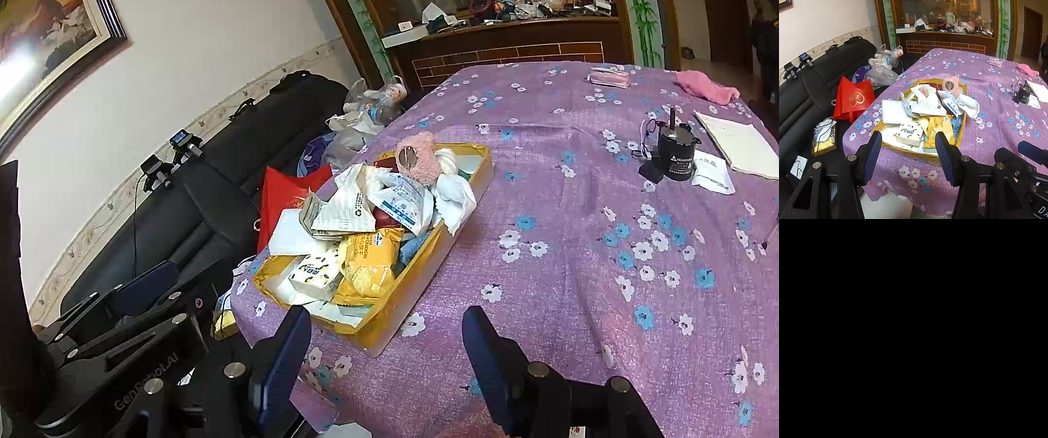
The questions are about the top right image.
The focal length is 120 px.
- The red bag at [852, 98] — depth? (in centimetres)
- The depth is 77.1 cm.
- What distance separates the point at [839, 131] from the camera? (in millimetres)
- 743 mm or so.
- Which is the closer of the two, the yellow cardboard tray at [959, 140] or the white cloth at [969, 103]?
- The yellow cardboard tray, it seems.
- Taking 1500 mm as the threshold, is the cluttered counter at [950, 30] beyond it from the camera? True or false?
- False.
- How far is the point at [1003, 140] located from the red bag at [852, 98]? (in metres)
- That's roughly 0.841 m.
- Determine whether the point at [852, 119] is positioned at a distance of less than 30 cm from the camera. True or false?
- False.
